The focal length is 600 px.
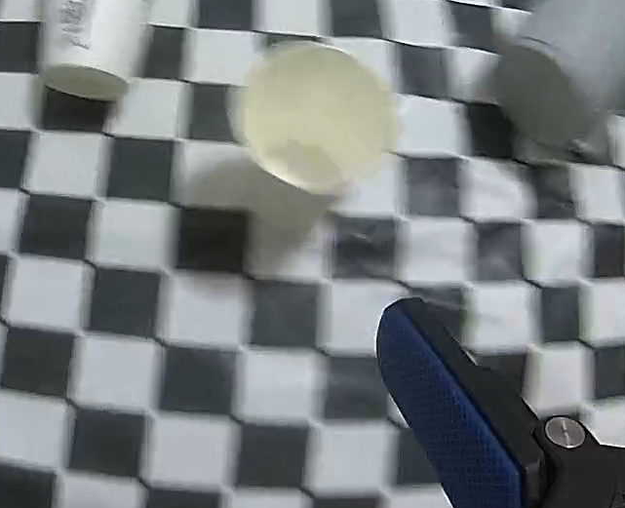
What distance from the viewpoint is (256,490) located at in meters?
0.31

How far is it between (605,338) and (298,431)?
206 millimetres

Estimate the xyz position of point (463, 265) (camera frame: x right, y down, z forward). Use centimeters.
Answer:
(9.1, 1.0, 35.3)

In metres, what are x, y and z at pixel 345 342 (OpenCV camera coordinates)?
(0.020, 0.049, 0.331)

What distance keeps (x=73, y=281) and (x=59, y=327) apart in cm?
2.7

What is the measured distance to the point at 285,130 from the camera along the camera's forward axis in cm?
25.7

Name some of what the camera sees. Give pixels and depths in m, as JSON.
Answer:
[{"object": "checkered black-and-white tablecloth", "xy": [133, 396], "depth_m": 0.304}]

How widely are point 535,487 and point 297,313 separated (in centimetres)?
25.3

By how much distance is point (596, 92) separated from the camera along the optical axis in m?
0.32

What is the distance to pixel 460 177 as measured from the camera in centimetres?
36.5

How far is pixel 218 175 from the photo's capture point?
33.7 cm

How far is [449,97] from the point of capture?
376mm

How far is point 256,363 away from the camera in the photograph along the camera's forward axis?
1.051ft

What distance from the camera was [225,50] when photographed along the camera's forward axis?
35.5 centimetres

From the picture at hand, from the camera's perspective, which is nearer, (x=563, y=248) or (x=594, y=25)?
(x=594, y=25)

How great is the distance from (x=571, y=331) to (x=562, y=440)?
302 mm

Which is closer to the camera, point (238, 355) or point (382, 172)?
point (238, 355)
